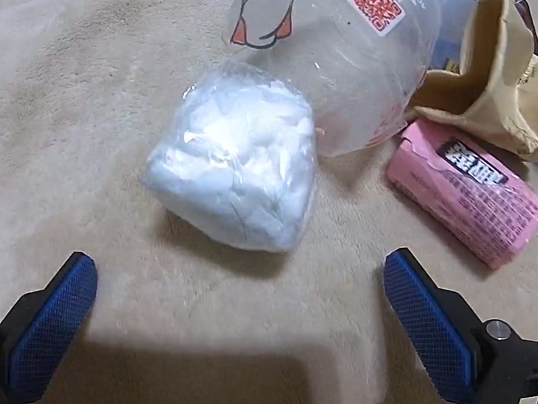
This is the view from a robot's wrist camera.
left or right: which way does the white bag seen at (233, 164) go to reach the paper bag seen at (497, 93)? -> right
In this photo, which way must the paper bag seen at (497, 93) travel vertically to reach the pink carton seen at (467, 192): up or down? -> down
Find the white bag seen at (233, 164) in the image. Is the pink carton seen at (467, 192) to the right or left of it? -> right
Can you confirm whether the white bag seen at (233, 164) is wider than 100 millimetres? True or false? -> false
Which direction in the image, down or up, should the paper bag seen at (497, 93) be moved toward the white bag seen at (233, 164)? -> down
